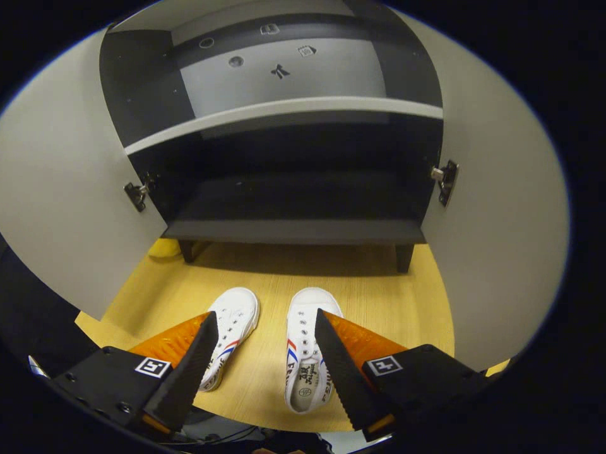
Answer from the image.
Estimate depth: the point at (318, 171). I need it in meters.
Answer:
roughly 0.434 m
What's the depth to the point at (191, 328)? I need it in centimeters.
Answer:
roughly 10.0 cm
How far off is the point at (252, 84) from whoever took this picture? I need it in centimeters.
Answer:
roughly 35.2 cm
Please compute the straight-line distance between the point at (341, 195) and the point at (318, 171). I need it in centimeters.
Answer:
roughly 11.9 cm
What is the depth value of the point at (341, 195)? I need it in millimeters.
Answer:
roughly 351 mm
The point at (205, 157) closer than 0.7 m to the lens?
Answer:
yes
